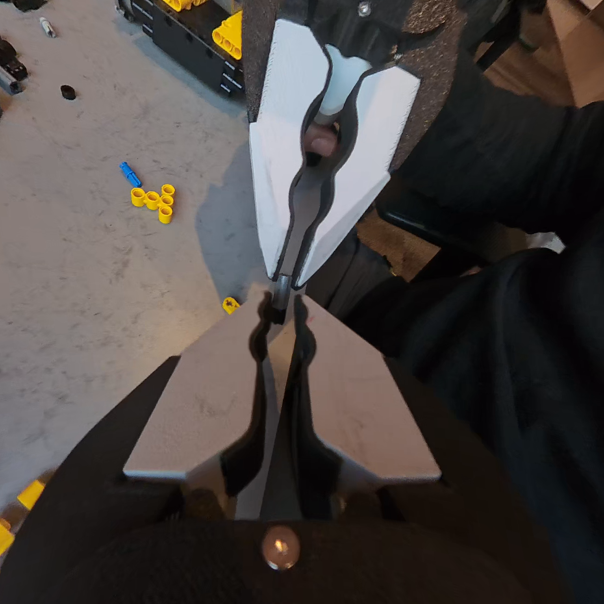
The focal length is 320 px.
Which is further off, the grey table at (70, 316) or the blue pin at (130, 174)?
The blue pin.
